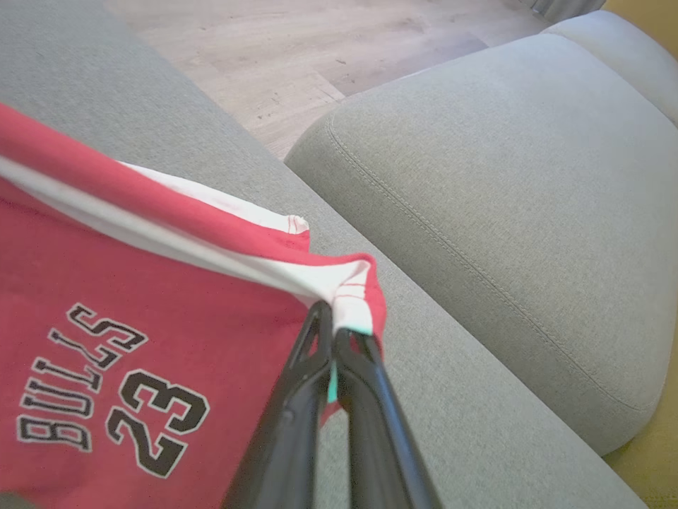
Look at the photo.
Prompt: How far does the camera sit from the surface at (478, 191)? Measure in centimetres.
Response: About 43.0 cm from the camera.

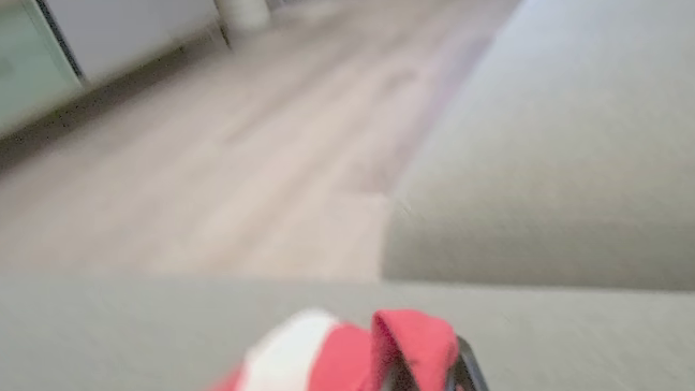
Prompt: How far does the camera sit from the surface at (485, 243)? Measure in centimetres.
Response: About 41.9 cm from the camera.

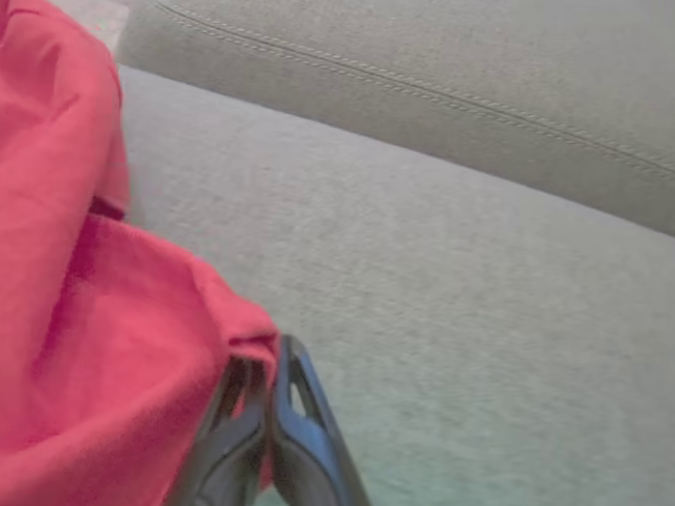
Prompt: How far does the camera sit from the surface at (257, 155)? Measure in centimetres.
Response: About 21.5 cm from the camera.

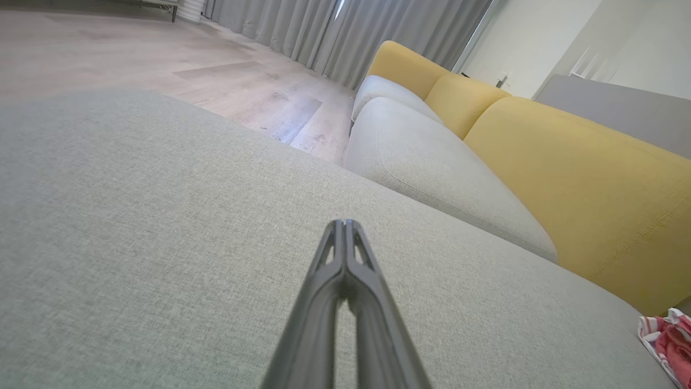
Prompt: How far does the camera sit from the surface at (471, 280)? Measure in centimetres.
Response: About 29.5 cm from the camera.

